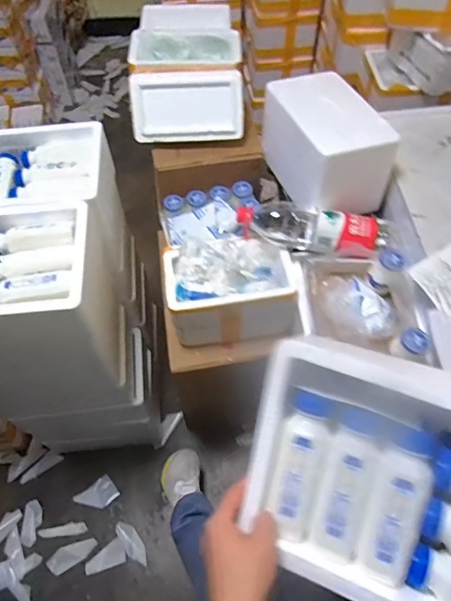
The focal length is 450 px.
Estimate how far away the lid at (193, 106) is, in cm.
104.9
